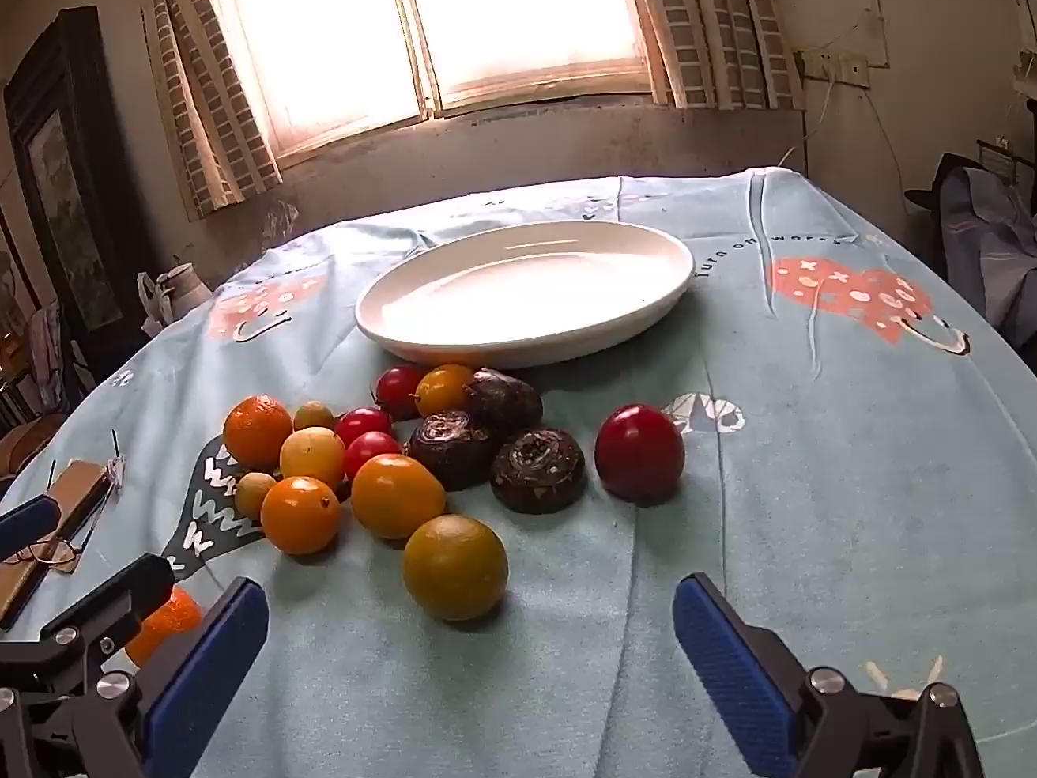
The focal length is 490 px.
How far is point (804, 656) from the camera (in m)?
0.12
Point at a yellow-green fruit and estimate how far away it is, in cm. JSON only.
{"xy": [454, 566], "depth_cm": 16.3}
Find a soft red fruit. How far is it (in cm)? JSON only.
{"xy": [639, 451], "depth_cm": 18.6}
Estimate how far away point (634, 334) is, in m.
0.26
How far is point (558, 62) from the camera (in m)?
0.87
